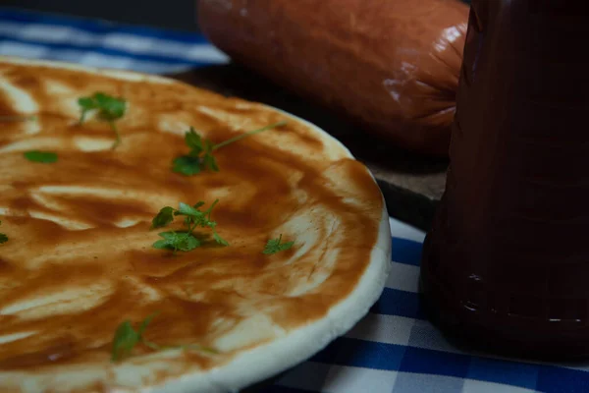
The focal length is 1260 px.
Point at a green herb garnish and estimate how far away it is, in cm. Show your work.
Position in the image: (207, 151)
Edge pixels: (172, 166), (285, 121)
Size in pixels = √((285 − 172)² + (166 − 121)²) = 122 px
True size ≈ 5.2 cm
Distance from the camera = focal length × true size ÷ size in pixels = 1260 × 5.2 ÷ 122 = 53.7 cm
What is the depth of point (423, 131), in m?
0.568
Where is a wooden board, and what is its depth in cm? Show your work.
Position in the image: (380, 156)
Edge pixels: (176, 74), (439, 197)
Size in pixels = √((439 − 176)² + (197 − 74)²) = 290 px
True size ≈ 13.5 cm
Distance from the camera = focal length × true size ÷ size in pixels = 1260 × 13.5 ÷ 290 = 58.7 cm
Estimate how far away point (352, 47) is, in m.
0.586
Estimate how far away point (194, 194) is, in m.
0.518
